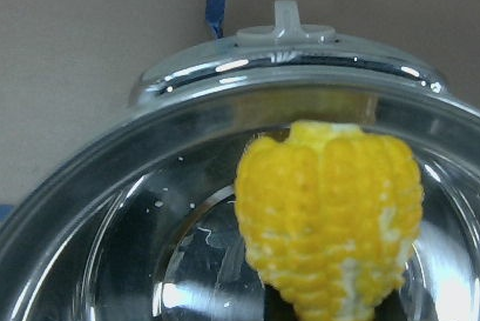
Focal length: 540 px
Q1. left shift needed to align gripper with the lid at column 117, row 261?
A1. yes

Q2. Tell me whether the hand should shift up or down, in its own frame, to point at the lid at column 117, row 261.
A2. down

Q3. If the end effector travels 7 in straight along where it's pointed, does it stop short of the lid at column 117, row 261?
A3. no

